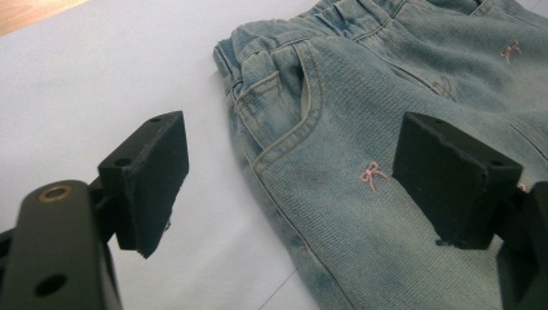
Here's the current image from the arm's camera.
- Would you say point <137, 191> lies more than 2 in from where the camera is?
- yes
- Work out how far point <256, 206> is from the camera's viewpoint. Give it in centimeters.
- 18.7 cm
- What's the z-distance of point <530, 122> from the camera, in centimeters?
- 22.4 cm
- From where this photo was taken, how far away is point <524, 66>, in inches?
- 10.5 in
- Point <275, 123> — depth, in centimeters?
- 19.3 cm
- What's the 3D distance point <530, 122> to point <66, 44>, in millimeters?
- 390 mm
